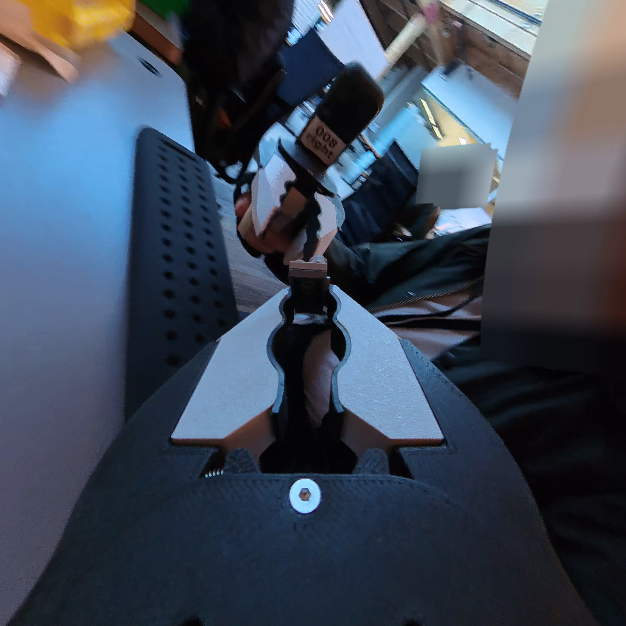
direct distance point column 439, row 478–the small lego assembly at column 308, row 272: 8.1 cm
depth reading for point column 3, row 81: 24.9 cm
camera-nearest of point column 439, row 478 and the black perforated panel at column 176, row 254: point column 439, row 478
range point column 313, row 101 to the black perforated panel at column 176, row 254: 504.9 cm
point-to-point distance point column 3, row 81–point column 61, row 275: 22.1 cm
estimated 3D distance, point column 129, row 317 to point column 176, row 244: 9.7 cm
